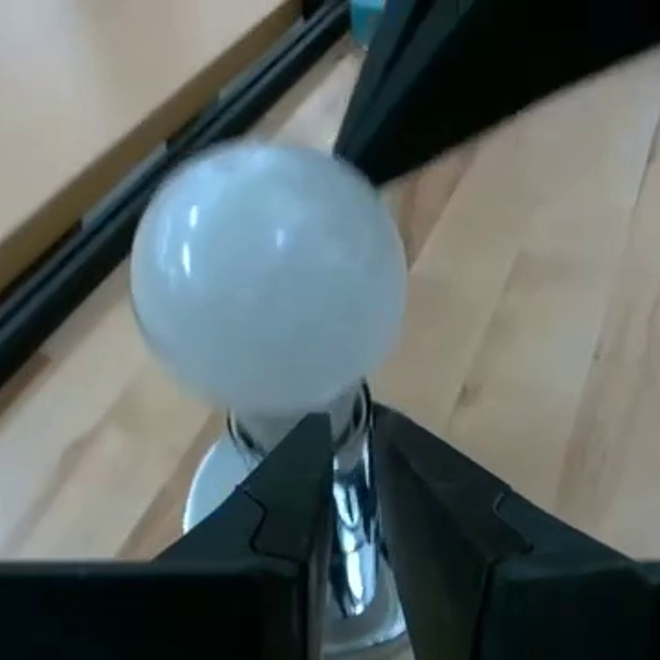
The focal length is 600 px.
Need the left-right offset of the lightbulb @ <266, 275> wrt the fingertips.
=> 0.6 in left or so.
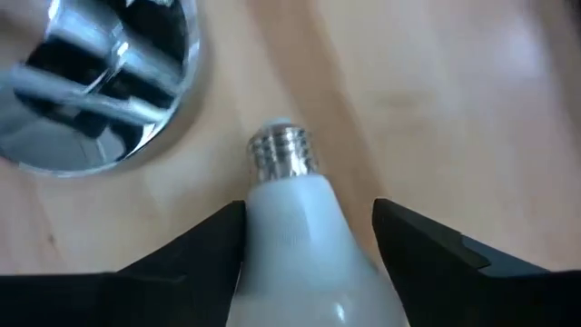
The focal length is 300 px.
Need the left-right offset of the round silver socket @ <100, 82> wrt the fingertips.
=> 3.3 in left or so.
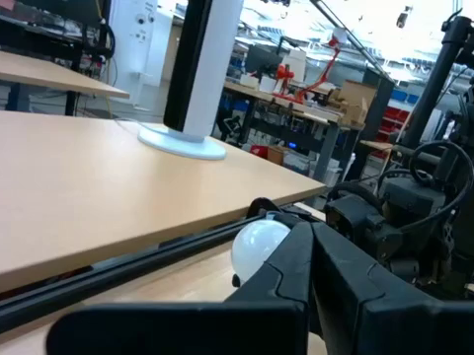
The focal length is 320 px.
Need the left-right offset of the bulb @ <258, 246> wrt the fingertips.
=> 1.2 in left or so.
